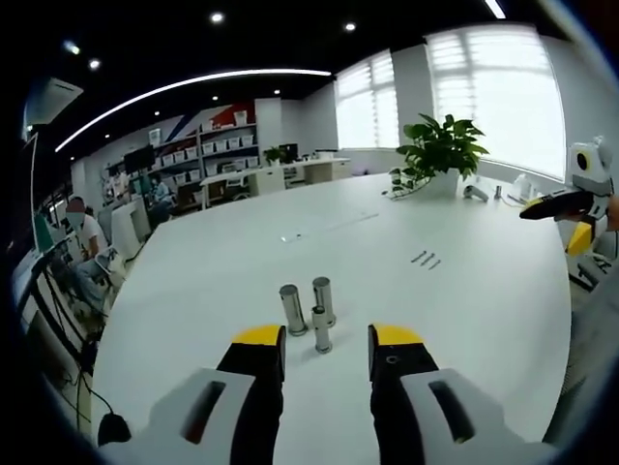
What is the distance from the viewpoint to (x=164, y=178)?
3.715 m

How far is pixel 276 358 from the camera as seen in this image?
7.4cm

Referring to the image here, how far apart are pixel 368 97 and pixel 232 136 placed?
3350mm

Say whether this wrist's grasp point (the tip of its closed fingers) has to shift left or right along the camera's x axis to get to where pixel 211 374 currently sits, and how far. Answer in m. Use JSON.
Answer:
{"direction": "left", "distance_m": 0.045}

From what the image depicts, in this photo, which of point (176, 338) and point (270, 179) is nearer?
point (176, 338)

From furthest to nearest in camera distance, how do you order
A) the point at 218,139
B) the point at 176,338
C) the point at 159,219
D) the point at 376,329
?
the point at 218,139 > the point at 159,219 > the point at 176,338 > the point at 376,329

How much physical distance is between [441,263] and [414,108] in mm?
2913

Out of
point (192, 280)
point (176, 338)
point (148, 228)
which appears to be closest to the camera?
point (176, 338)

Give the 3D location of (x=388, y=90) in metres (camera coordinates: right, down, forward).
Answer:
(1.083, -2.403, 2.652)

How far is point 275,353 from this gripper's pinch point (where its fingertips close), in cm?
4.6

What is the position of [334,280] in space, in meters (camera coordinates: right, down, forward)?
(0.018, 0.072, 0.327)

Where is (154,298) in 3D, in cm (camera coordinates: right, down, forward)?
(-32.4, 12.1, 28.0)

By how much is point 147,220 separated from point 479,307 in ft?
13.338

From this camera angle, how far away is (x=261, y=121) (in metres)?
4.601

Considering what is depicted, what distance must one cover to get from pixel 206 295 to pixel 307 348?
20.3 cm

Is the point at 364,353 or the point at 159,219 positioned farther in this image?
the point at 159,219

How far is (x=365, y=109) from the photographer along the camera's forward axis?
10.726 feet

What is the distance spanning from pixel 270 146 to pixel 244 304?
5350mm

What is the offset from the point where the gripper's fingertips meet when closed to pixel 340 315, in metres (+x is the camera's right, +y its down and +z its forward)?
(0.020, 0.046, 0.140)

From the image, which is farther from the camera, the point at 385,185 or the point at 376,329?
the point at 385,185

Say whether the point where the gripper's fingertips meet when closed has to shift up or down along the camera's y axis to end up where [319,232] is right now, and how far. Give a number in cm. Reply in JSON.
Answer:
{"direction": "up", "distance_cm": 6.6}

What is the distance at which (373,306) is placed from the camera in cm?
26.2

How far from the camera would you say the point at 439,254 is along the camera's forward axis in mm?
364

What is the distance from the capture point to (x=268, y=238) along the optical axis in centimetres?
49.6

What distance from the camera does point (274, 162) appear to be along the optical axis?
10.674 feet

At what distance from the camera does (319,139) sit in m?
4.857

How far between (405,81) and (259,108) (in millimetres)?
3834
